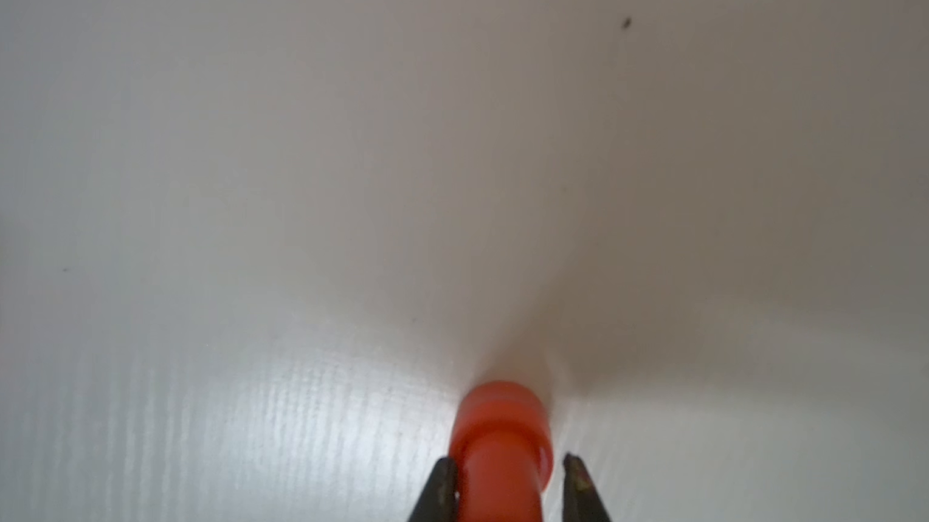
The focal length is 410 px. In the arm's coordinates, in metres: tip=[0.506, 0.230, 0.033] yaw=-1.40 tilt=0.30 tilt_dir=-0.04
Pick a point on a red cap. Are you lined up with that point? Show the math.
Red cap: at (502, 449)
Going straight down, the gripper lands at: (511, 487)
Offset right in the picture ≈ -0.002 m
Offset up in the picture ≈ 0.011 m
Picture right, in the arm's axes = (cos(yaw), sin(yaw)) = (cos(-1.40), sin(-1.40)) = (0.170, -0.985)
Picture up, in the arm's axes = (-sin(yaw), cos(yaw)) = (0.985, 0.170)
Move = offset right × picture right + offset up × picture up = -0.002 × (0.170, -0.985) + 0.011 × (0.985, 0.170) = (0.010, 0.004) m
Target = tip + move = (0.506, 0.230) + (0.010, 0.004) = (0.516, 0.234) m
Length of the move = √(0.010² + 0.004²) = 0.011 m
Lined up (within 0.02 m)? 0.011 < 0.02, so yes
